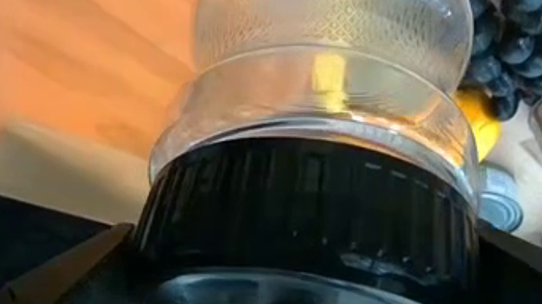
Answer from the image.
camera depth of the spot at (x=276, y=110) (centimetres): 9.1
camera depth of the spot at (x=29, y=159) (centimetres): 41.0
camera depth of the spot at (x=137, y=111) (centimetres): 39.2
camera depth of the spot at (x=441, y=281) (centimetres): 8.0
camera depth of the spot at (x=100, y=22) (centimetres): 32.2
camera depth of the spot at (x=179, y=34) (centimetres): 32.4
